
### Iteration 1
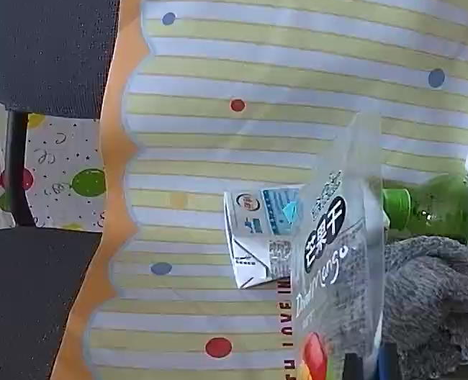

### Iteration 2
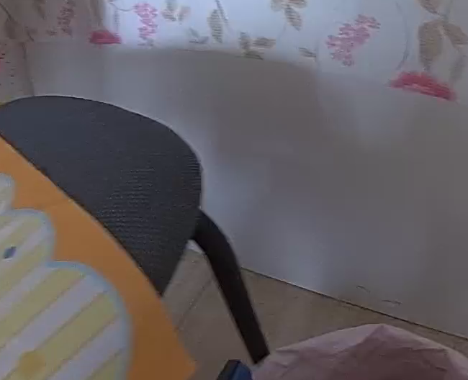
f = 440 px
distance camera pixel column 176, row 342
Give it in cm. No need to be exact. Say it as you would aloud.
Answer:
twenty-two centimetres
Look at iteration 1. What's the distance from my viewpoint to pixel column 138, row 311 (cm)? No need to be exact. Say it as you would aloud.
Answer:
twenty-six centimetres
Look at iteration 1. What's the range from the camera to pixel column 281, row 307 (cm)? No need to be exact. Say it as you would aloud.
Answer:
twenty-six centimetres
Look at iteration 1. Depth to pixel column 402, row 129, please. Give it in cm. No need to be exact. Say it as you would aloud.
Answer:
thirty centimetres
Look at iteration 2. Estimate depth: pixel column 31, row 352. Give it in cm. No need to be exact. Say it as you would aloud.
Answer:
eighteen centimetres
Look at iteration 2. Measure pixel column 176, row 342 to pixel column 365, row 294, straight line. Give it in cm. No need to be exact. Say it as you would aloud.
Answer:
fifty-three centimetres
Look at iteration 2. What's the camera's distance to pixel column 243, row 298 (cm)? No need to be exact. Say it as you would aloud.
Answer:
thirty-one centimetres
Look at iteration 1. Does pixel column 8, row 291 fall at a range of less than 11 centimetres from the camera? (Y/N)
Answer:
N
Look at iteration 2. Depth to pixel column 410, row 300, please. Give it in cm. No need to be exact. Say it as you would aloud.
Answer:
sixty-four centimetres
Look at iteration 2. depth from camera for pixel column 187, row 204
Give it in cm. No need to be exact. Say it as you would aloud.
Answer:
twenty-five centimetres
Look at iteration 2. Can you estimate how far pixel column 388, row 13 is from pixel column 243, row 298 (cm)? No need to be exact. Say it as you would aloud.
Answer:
thirty-three centimetres
